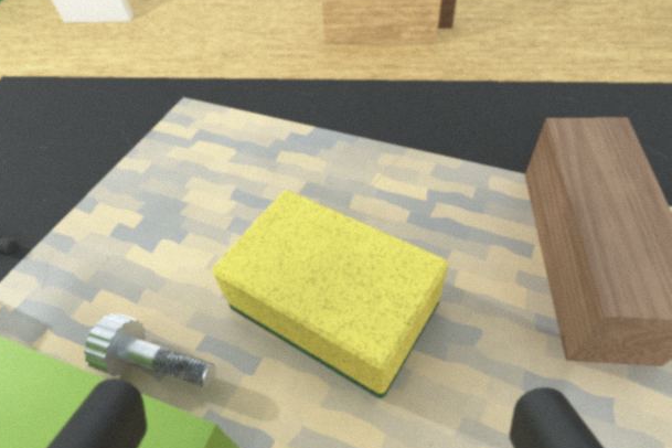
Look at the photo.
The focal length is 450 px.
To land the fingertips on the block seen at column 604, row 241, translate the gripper 12.2 cm to the right, 1.5 cm up and 9.8 cm forward.
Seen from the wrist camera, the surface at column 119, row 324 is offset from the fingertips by 10.1 cm to the left.
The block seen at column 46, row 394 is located 11.7 cm from the end effector's fingertips.
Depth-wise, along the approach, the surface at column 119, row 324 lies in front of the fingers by 9.5 cm.
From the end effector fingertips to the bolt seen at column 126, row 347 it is 13.9 cm.
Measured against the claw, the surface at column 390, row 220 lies right.
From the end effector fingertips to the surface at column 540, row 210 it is 19.8 cm.
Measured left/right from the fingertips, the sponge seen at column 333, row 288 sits 0.2 cm to the right.
